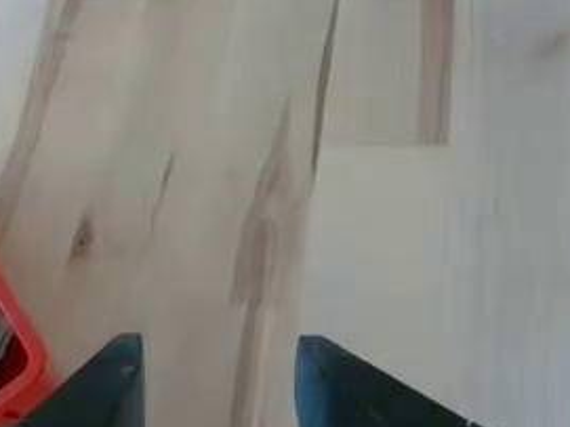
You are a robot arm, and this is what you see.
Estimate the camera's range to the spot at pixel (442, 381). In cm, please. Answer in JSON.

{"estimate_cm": 20.5}

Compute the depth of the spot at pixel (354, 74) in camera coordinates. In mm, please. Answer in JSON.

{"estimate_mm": 267}

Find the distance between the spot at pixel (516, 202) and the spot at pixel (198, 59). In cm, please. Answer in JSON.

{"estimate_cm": 13.5}

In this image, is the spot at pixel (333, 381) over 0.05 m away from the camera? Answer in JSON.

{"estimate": true}

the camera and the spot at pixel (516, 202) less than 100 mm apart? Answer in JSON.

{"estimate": false}

